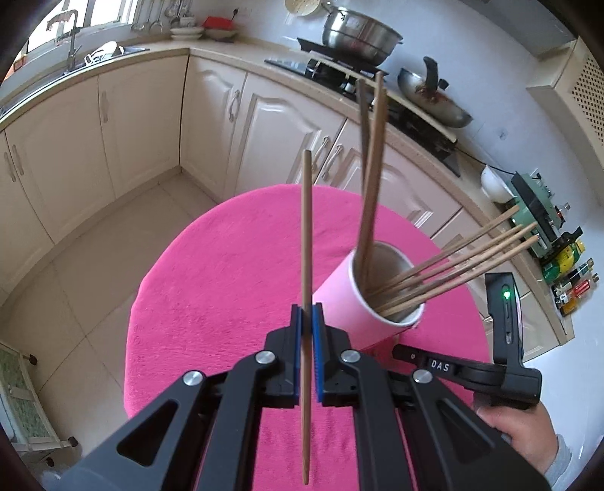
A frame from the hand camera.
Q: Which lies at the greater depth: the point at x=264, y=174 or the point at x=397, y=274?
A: The point at x=264, y=174
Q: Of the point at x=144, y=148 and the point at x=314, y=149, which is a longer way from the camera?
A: The point at x=144, y=148
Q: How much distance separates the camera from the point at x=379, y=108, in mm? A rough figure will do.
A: About 124 mm
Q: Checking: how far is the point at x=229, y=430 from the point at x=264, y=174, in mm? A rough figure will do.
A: About 909 mm
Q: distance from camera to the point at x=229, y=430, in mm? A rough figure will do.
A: About 45 mm
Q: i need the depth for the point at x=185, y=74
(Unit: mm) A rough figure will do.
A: About 723 mm
